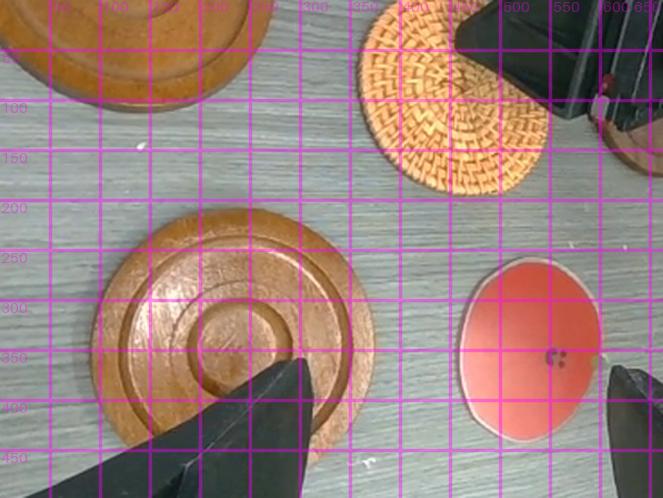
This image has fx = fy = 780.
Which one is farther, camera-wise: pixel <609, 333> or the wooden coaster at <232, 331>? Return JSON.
{"value": "pixel <609, 333>"}
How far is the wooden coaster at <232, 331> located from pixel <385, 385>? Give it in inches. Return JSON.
{"value_in": 2.8}
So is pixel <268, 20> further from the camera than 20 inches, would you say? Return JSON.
{"value": false}
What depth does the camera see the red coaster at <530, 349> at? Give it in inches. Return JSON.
{"value_in": 14.3}
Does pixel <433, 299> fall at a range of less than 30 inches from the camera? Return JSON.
{"value": true}
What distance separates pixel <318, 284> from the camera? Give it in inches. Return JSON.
{"value_in": 12.8}
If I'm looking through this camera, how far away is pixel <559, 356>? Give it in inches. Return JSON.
{"value_in": 14.5}
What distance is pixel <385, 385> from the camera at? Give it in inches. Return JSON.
{"value_in": 13.4}
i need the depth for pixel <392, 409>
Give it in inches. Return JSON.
{"value_in": 13.4}
